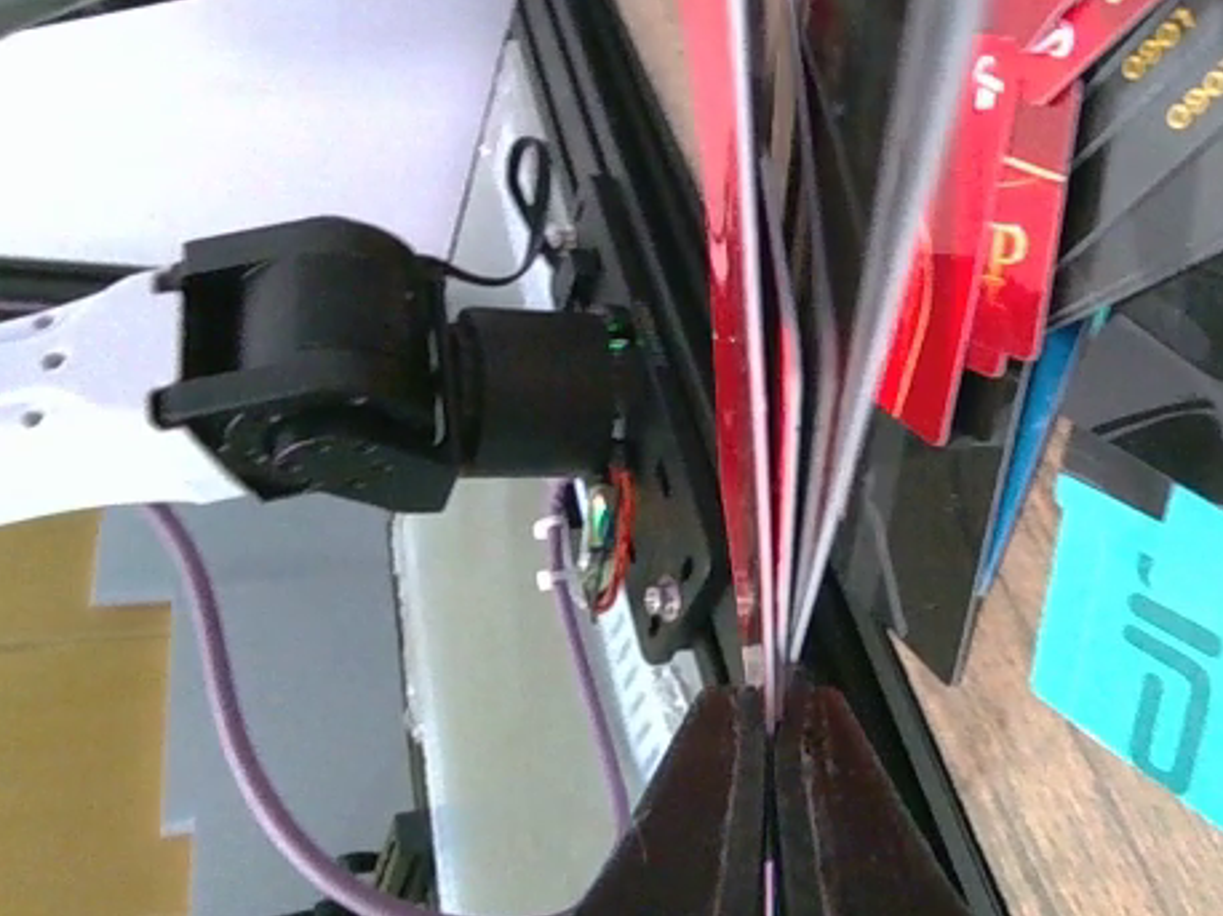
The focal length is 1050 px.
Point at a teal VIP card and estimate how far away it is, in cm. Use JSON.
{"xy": [1176, 652], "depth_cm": 17.7}
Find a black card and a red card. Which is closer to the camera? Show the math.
Black card: at (1176, 84), depth ≈ 17.1 cm
Red card: at (927, 351), depth ≈ 22.7 cm
Comparison: 17.1 < 22.7
Closer: black card
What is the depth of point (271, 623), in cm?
321.3
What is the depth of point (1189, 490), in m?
0.17
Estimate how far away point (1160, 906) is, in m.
0.18
